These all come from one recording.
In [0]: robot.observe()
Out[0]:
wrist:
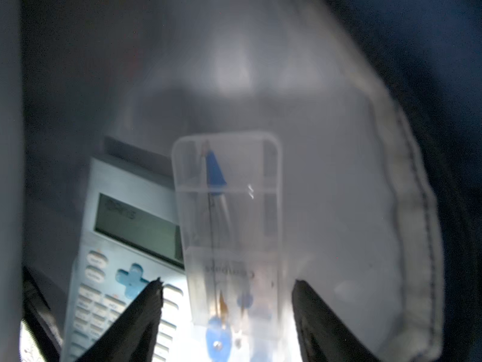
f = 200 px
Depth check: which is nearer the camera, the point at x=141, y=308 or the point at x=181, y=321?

point at x=141, y=308

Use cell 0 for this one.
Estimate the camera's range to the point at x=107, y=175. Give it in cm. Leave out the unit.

12.6

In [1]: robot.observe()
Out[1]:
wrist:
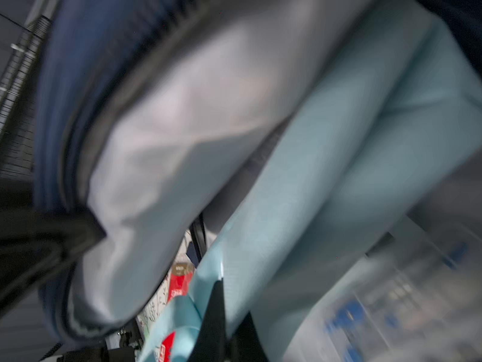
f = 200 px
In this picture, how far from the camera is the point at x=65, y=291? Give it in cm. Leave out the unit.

8.6

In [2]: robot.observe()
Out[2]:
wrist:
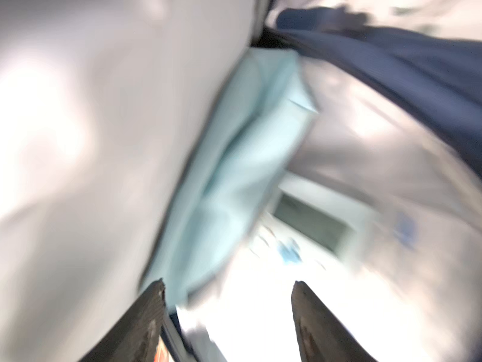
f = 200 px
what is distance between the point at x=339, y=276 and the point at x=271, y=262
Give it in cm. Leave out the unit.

5.3

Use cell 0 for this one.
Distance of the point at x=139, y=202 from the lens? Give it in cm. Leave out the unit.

12.4

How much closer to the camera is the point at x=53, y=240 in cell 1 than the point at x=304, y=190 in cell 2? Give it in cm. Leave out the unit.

11.2

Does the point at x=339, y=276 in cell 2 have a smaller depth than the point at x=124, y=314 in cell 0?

nope

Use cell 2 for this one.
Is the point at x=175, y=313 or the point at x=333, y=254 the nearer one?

point at x=333, y=254

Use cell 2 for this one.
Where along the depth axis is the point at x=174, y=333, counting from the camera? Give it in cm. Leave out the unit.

22.2

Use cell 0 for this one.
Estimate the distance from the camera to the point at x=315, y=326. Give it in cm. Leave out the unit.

7.7

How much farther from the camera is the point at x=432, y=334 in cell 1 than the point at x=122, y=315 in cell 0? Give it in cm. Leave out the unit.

8.9

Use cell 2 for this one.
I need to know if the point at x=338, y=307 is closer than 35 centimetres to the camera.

yep

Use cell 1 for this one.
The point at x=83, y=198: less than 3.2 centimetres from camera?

nope

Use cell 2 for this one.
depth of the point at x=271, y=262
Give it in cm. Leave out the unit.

18.1

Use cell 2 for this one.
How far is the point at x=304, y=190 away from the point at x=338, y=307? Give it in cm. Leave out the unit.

8.1

